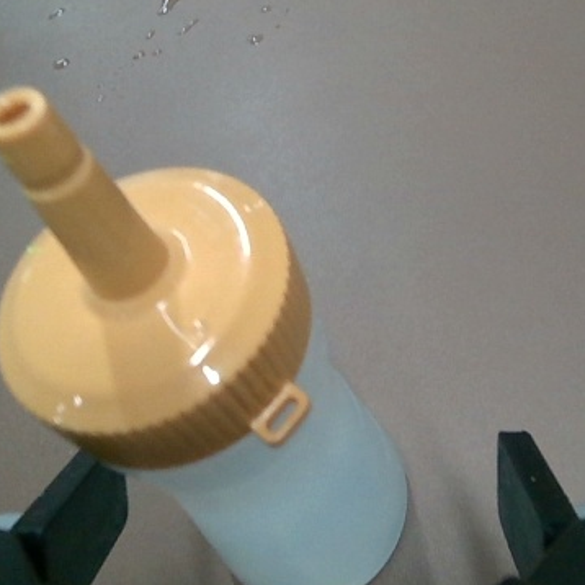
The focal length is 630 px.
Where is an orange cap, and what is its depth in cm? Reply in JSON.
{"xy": [152, 324], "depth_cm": 10.0}
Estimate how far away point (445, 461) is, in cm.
23.4
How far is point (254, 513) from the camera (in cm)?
14.2
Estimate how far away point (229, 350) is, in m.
0.099
